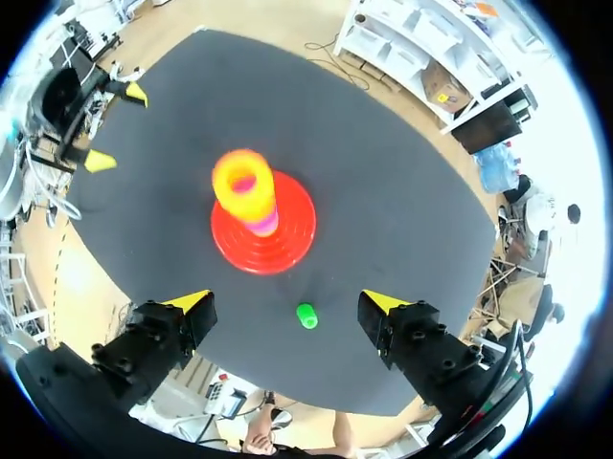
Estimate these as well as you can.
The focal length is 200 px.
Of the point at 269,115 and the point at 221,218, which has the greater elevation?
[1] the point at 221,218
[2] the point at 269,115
[1] the point at 221,218
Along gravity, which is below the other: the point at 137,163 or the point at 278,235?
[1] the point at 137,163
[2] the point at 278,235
[1] the point at 137,163
